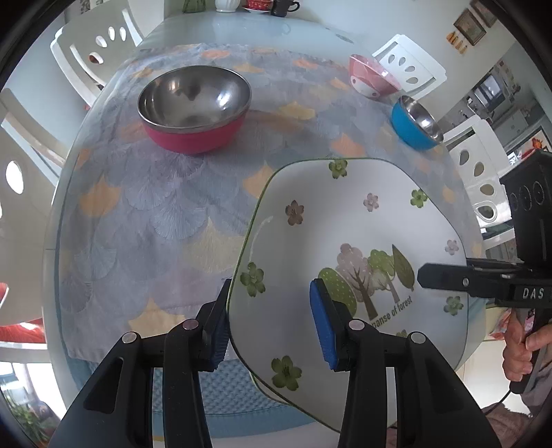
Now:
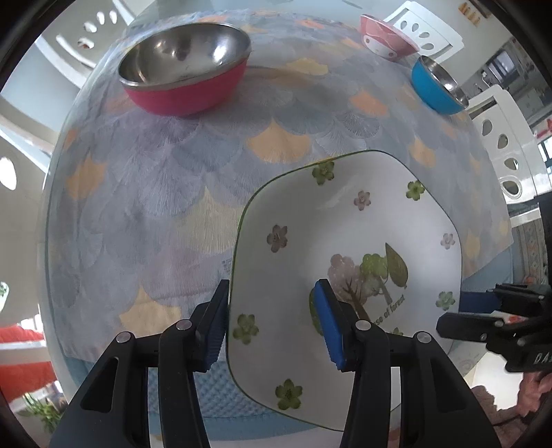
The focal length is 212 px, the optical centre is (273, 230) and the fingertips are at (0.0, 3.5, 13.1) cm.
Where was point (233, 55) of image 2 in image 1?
[236, 103]
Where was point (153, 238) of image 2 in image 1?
[163, 258]
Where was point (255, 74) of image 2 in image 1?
[251, 118]
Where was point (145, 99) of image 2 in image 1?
[161, 138]
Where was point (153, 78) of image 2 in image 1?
[165, 116]
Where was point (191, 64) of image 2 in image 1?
[198, 104]
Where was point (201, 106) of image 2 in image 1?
[206, 148]
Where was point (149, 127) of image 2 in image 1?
[160, 160]
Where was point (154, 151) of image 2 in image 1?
[165, 183]
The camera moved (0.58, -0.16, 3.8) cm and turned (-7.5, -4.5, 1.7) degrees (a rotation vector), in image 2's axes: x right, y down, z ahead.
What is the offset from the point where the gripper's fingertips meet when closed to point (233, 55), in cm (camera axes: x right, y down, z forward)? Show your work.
Same point in image 1: (236, 103)
Lens distortion: too large to triangulate
Depth ≈ 13.8 cm
Right of the camera ≈ -3.6 cm
Down from the camera ≈ -15.5 cm
From the fingertips = (right, down, depth) - fingertips = (-3.6, -15.5, 13.8) - (0.0, 3.5, 13.1) = (-3.6, -19.0, 0.7) cm
Between the fingers? no
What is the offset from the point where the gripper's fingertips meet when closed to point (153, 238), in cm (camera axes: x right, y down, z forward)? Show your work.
Same point in image 1: (163, 258)
Lens distortion: noticeable, but triangulation still works here
With the camera's turn undone = (163, 258) rotated by (7.5, 4.5, -1.7) degrees = (185, 232)
Parallax in x = 185 - 153 = 32 px
Pixels from centre = 185 - 273 = -88 px
Depth = (focal length * move right - pixels from centre * move ahead) / parallax = (212 * 0.58 - (-88) * 3.8) / 32 = (122.96 - (-334.4)) / 32 = 457.36 / 32 = 14.3 cm
Right of the camera ≈ -9.2 cm
Down from the camera ≈ 0.7 cm
From the fingertips = (right, down, depth) - fingertips = (-9.2, 0.7, 14.3) - (0.0, 3.5, 13.1) = (-9.2, -2.8, 1.2) cm
Between the fingers? no
